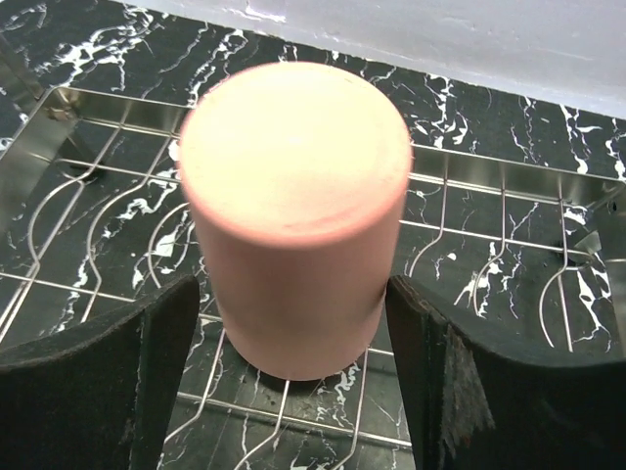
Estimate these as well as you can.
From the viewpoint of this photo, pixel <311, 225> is 0.086 metres away.
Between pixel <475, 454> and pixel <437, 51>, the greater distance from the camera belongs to pixel <437, 51>.
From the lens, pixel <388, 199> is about 0.091 metres away.
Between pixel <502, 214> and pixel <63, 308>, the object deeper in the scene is pixel <502, 214>.
